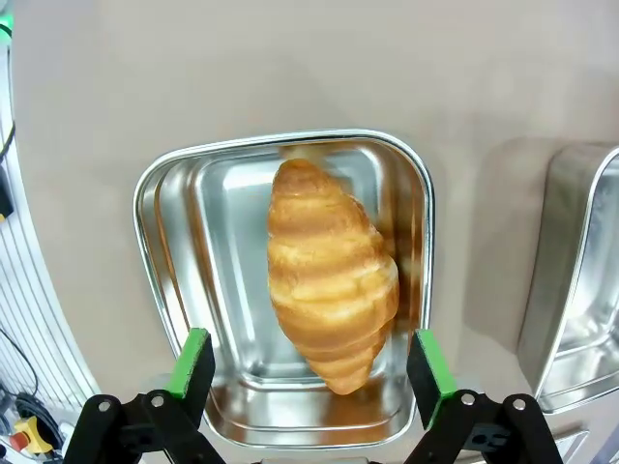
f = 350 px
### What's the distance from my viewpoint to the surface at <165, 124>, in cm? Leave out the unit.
18.0

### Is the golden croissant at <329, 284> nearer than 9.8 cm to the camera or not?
no

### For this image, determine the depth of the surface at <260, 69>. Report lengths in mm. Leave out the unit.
168

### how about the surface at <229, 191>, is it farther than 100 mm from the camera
yes

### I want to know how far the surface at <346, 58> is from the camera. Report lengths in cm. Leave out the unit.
16.4

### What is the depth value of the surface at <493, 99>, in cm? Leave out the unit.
16.5

